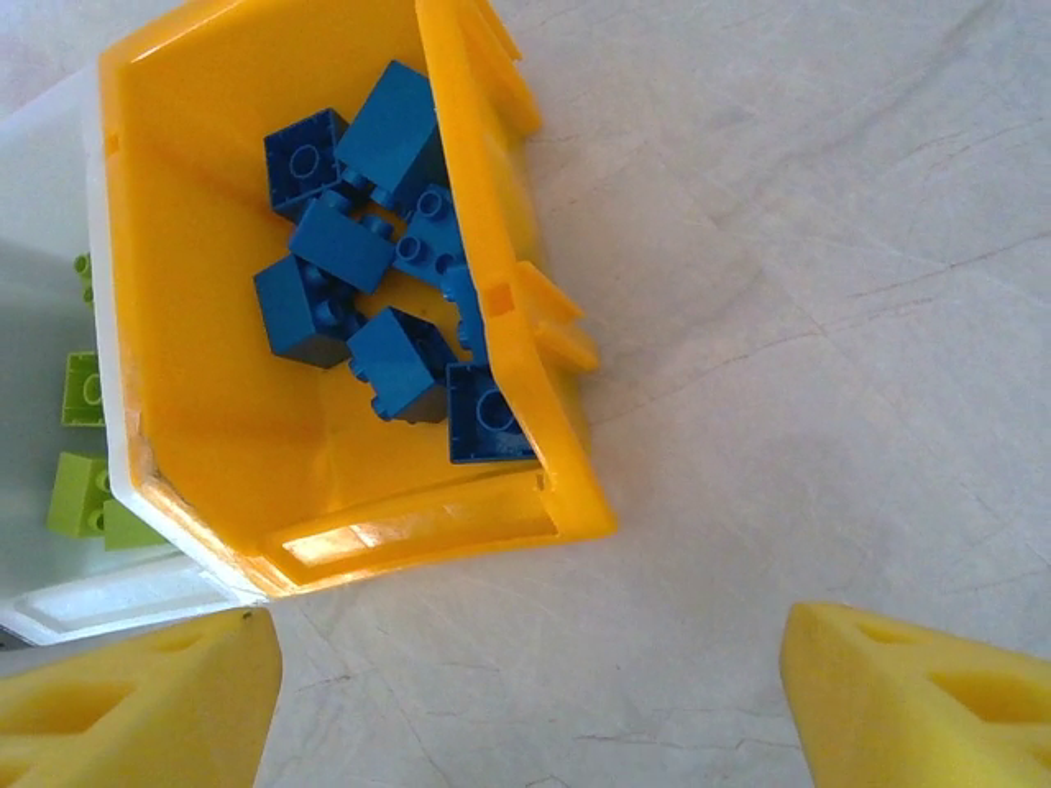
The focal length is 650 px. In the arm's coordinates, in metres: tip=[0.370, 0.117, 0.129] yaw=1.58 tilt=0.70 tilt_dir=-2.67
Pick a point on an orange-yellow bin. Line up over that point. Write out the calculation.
Orange-yellow bin: pixel (265, 452)
Where the gripper would land: (661, 563)
Error right in the picture ≈ -0.127 m
Error up in the picture ≈ 0.037 m
Picture right, in the arm's axes = (cos(yaw), sin(yaw)) = (cos(1.58), sin(1.58)) = (-0.009, 1.000)
Picture up, in the arm's axes = (-sin(yaw), cos(yaw)) = (-1.000, -0.009)
Move = error right × picture right + error up × picture up = -0.127 × (-0.009, 1.000) + 0.037 × (-1.000, -0.009) = (-0.036, -0.127) m
Goal = tip + move = (0.370, 0.117) + (-0.036, -0.127) = (0.334, -0.010) m
Distance to move = √((-0.036)² + (-0.127)²) = 0.132 m
Lined up to begin with (within 0.02 m)? 0.132 ≥ 0.02, so no
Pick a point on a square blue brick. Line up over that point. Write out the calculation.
Square blue brick: pixel (399, 353)
Where the gripper would land: (661, 563)
Error right in the picture ≈ -0.072 m
Error up in the picture ≈ 0.066 m
Picture right, in the arm's axes = (cos(yaw), sin(yaw)) = (cos(1.58), sin(1.58)) = (-0.009, 1.000)
Picture up, in the arm's axes = (-sin(yaw), cos(yaw)) = (-1.000, -0.009)
Move = error right × picture right + error up × picture up = -0.072 × (-0.009, 1.000) + 0.066 × (-1.000, -0.009) = (-0.065, -0.073) m
Goal = tip + move = (0.370, 0.117) + (-0.065, -0.073) = (0.305, 0.044) m
Distance to move = √((-0.065)² + (-0.073)²) = 0.098 m
Lined up to begin with (within 0.02 m)? 0.098 ≥ 0.02, so no
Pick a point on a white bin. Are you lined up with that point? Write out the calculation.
White bin: pixel (68, 590)
Where the gripper would land: (661, 563)
Error right in the picture ≈ -0.208 m
Error up in the picture ≈ -0.011 m
Picture right, in the arm's axes = (cos(yaw), sin(yaw)) = (cos(1.58), sin(1.58)) = (-0.009, 1.000)
Picture up, in the arm's axes = (-sin(yaw), cos(yaw)) = (-1.000, -0.009)
Move = error right × picture right + error up × picture up = -0.208 × (-0.009, 1.000) + (-0.011) × (-1.000, -0.009) = (0.013, -0.208) m
Goal = tip + move = (0.370, 0.117) + (0.013, -0.208) = (0.383, -0.091) m
Distance to move = √(0.013² + (-0.208)²) = 0.208 m
Lined up (within 0.02 m)? 0.208 ≥ 0.02, so no
